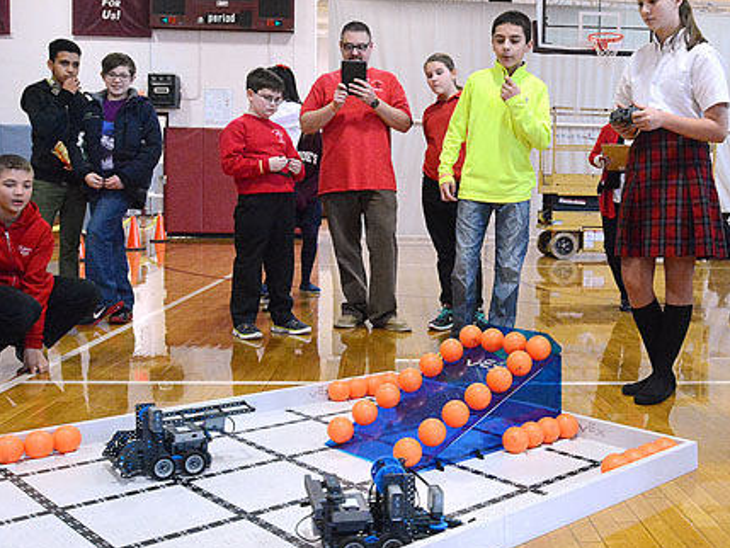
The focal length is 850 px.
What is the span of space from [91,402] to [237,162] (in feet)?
5.07

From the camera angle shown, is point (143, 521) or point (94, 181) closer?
point (143, 521)

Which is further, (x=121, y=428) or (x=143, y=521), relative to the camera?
(x=121, y=428)

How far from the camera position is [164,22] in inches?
421

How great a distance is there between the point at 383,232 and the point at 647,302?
1661 mm

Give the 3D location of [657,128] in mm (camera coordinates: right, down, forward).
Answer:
(1000, -497, 2845)

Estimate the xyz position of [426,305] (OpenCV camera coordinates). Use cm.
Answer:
(40, 20, 548)

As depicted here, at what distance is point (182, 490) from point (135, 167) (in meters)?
2.91

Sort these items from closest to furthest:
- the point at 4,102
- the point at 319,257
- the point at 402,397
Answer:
the point at 402,397 < the point at 319,257 < the point at 4,102

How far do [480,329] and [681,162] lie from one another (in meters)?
0.99

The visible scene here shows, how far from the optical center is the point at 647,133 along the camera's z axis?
291 cm

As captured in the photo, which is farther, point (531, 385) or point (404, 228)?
point (404, 228)

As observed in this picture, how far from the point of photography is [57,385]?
3304mm

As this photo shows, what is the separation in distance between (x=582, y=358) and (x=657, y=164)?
4.05 feet

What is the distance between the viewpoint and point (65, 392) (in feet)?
10.5

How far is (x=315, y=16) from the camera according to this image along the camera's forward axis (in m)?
11.0

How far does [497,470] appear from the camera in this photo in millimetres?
2264

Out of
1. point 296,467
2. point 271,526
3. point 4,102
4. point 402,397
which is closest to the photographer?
point 271,526

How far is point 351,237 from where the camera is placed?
4463 mm

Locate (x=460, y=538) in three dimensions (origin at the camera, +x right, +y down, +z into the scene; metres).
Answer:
(0.19, 0.52, 1.67)

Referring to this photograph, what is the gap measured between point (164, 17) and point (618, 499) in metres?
9.90

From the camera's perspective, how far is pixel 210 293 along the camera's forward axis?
602 cm

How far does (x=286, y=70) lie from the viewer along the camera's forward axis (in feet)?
19.1
